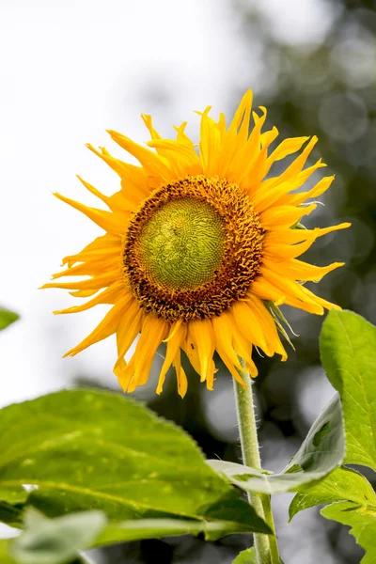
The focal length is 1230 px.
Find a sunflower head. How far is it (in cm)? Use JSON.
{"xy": [199, 249], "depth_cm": 70.9}
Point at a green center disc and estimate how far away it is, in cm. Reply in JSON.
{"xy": [182, 243], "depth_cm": 70.6}
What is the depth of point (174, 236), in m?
0.718
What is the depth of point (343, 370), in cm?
51.4
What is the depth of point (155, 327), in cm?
71.3
